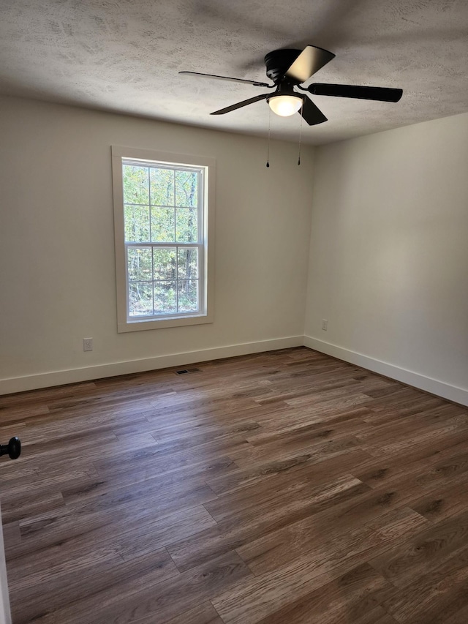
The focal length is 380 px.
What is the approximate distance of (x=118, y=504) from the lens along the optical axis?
80.0 inches

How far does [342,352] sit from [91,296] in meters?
2.89

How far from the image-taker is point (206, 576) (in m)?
1.62

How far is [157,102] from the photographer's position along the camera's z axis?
3086 millimetres

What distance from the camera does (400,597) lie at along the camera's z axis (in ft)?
5.06

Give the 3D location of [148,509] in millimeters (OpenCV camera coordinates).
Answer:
(-455, 1045, 2002)

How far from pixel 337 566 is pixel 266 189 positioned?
3.77 metres

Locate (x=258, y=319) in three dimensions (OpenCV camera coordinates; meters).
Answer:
(0.30, 0.09, 4.70)

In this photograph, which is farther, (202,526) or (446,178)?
(446,178)

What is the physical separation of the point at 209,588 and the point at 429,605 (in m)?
0.89

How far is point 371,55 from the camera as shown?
2211 millimetres

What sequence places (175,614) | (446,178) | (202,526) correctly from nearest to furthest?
1. (175,614)
2. (202,526)
3. (446,178)

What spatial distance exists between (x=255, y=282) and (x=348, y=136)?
74.4 inches

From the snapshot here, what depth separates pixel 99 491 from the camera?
6.98 ft

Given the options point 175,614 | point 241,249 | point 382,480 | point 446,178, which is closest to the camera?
point 175,614

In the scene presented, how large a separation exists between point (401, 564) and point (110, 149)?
12.1ft

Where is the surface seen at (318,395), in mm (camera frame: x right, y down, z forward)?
(787, 776, 3521)

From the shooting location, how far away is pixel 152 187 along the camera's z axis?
12.6ft

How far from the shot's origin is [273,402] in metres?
3.34

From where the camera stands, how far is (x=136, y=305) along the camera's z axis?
13.0 feet

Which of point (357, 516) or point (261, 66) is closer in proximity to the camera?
point (357, 516)

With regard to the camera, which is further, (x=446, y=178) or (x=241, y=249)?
(x=241, y=249)

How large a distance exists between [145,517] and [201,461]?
1.81ft
